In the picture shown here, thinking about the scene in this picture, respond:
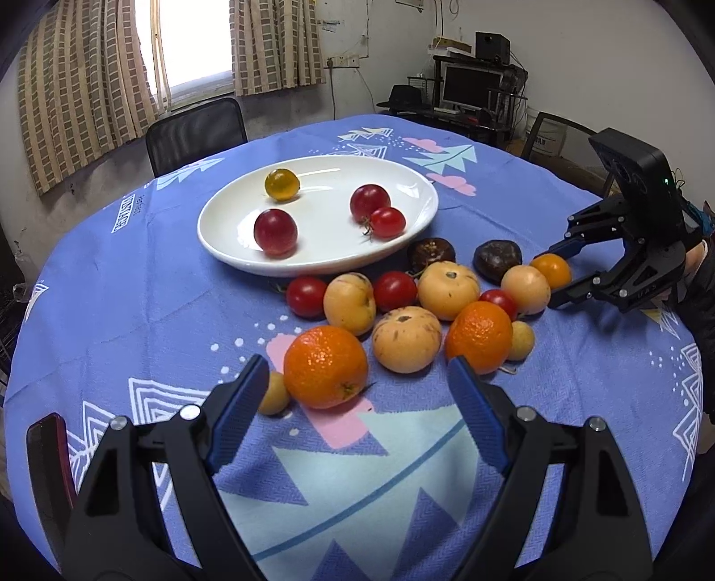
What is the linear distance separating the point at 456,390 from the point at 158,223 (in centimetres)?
41.6

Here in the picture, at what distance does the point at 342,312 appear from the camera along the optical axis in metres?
0.167

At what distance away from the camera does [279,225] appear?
22.1 cm

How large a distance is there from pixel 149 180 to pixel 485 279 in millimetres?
1394

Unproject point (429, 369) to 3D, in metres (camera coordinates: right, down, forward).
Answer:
(0.045, 0.054, 0.162)

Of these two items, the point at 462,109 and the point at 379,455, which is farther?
the point at 462,109

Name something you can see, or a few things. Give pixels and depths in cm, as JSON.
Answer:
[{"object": "yellow tomato", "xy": [281, 184], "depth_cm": 29.8}, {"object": "monitor", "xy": [471, 85], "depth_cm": 129.1}, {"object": "black chair", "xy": [196, 133], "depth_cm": 85.3}, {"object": "big orange", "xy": [325, 366], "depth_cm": 12.7}, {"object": "cherry tomato", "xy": [387, 221], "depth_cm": 23.5}, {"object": "white plate", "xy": [415, 233], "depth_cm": 21.0}]

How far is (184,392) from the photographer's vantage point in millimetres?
148

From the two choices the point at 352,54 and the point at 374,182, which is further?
the point at 352,54

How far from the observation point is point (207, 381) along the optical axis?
6.13 inches

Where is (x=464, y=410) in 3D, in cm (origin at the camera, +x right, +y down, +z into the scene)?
(4.2, 4.9, 9.3)

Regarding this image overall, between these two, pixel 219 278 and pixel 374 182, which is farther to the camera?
pixel 374 182

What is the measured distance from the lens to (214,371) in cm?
16.2

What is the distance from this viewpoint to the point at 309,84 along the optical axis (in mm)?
1077

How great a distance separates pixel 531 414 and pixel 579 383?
4.92 inches

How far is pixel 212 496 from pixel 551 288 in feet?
0.805

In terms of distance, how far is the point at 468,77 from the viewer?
127.6 cm

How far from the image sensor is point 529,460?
0.049 meters
